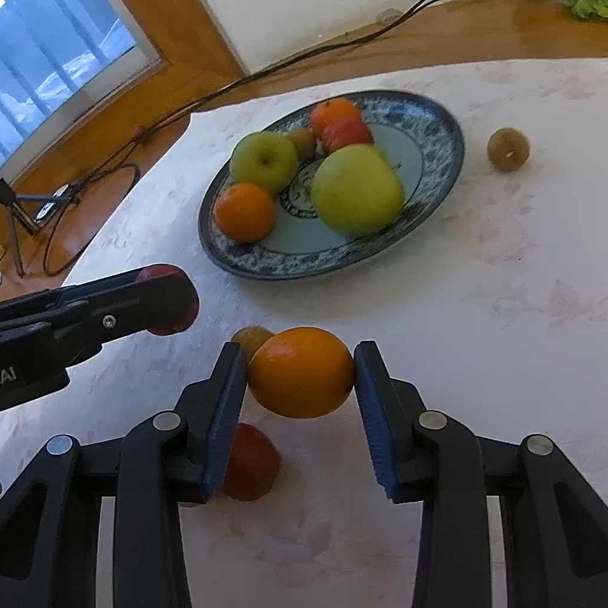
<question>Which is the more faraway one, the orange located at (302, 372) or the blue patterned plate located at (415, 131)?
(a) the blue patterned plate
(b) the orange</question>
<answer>(a)</answer>
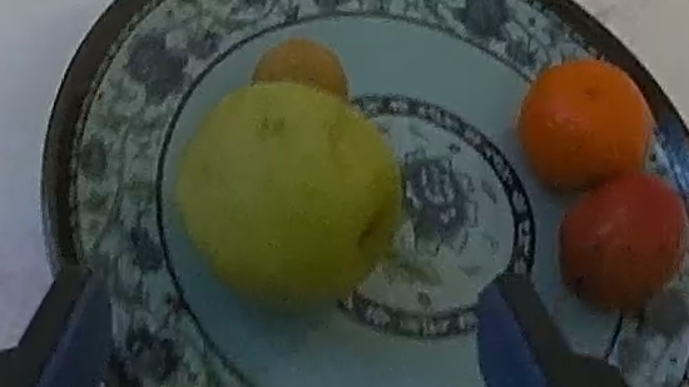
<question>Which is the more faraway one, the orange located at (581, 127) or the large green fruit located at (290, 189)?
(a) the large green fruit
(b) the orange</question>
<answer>(b)</answer>
